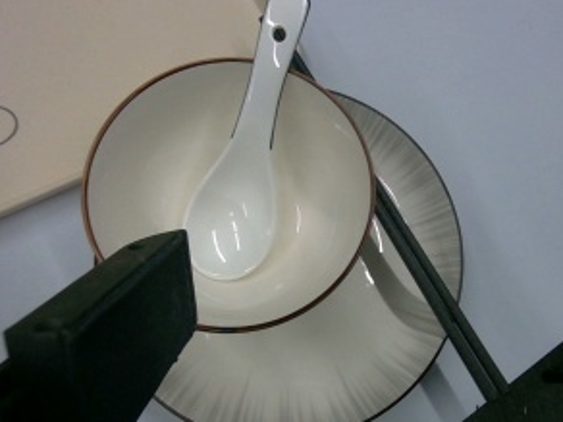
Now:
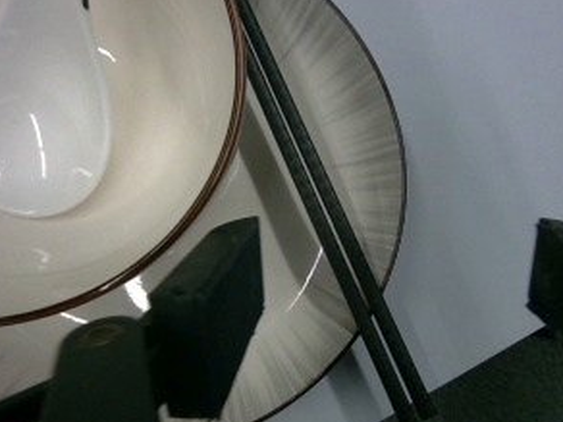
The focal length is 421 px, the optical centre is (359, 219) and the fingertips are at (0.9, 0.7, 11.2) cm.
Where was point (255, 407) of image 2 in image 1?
[383, 399]
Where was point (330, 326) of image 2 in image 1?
[424, 337]
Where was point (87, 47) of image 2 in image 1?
[268, 171]
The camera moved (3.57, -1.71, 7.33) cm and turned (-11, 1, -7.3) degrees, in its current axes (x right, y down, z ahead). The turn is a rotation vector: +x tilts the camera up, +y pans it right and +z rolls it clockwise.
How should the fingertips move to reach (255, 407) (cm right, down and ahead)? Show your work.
In image 1: (383, 399)
Lens distortion: small
Corrected for the turn = (383, 399) rotated by (11, -1, 7.3) degrees = (358, 311)
Disparity in x = 358 - 255 = 103 px
Pixels from centre = 358 - 359 = -1 px
Depth = (focal length × move right - pixels from centre × move ahead) / disparity = (421 × 3.57 - (-1) × 7.33) / 103 = (1502.97 - (-7.33)) / 103 = 1510.3 / 103 = 14.7 cm
Right of the camera = (x - centre x) × depth / focal length = (255 - 359) × 14.7 / 421 = -3.6 cm
Down from the camera = (y - centre y) × depth / focal length = (407 - 219) × 14.7 / 421 = 6.6 cm
Offset = (right, down, depth) - fingertips = (-3.6, 6.6, 14.7) - (0.9, 0.7, 11.2) = (-4.5, 5.9, 3.5) cm
Between the fingers? no
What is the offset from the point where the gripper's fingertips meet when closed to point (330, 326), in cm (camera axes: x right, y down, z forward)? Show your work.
In image 1: (424, 337)
Lens distortion: small
Corrected for the turn = (424, 337) rotated by (11, -1, 7.3) degrees = (404, 260)
Disparity in x = 404 - 330 = 74 px
Pixels from centre = 404 - 359 = 45 px
Depth = (focal length × move right - pixels from centre × move ahead) / disparity = (421 × 3.57 - 45 × 7.33) / 74 = (1502.97 - 329.85) / 74 = 1173.12 / 74 = 15.9 cm
Right of the camera = (x - centre x) × depth / focal length = (330 - 359) × 15.9 / 421 = -1.1 cm
Down from the camera = (y - centre y) × depth / focal length = (326 - 219) × 15.9 / 421 = 4.0 cm
Offset = (right, down, depth) - fingertips = (-1.1, 4.0, 15.9) - (0.9, 0.7, 11.2) = (-2.0, 3.3, 4.7) cm
Between the fingers? no
